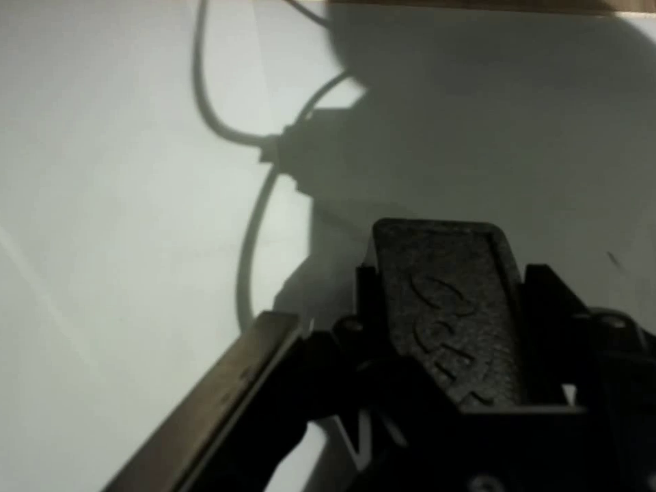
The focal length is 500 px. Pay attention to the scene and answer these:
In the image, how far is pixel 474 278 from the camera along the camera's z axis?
15.5 cm

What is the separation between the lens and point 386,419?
0.087 m

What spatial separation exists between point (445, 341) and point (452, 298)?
16 millimetres

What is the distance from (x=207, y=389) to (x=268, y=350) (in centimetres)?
1.6

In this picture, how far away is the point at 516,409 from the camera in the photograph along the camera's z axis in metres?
0.095

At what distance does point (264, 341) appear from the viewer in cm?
11.5

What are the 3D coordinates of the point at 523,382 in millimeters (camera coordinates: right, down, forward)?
(53, 37, 133)

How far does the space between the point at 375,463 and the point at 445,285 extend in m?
0.078

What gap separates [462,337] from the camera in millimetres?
141

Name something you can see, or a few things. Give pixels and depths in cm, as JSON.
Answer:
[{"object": "dark block", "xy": [443, 315], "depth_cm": 14.6}]

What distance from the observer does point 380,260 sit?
0.159 m

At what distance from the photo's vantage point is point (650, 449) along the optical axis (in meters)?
0.073

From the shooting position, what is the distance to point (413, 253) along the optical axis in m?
0.161

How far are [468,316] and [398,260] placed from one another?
0.028 meters

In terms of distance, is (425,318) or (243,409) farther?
(425,318)

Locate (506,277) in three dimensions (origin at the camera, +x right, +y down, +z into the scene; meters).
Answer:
(0.056, 0.010, 0.154)

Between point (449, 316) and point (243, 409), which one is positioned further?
point (449, 316)
